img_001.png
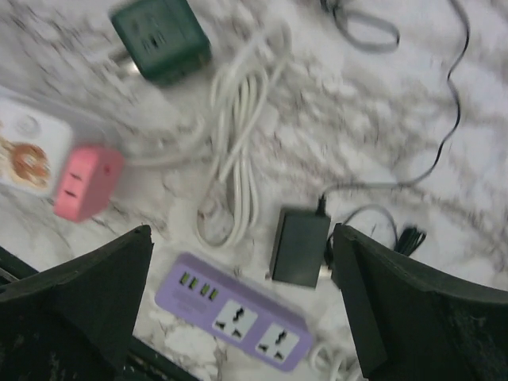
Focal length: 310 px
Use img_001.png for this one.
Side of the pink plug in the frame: left.
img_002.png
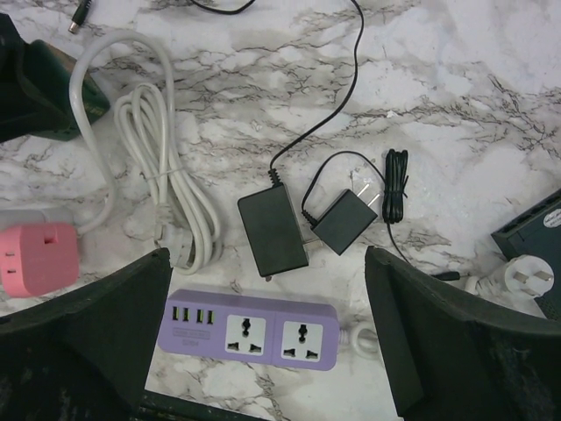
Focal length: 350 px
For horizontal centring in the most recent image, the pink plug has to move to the right.
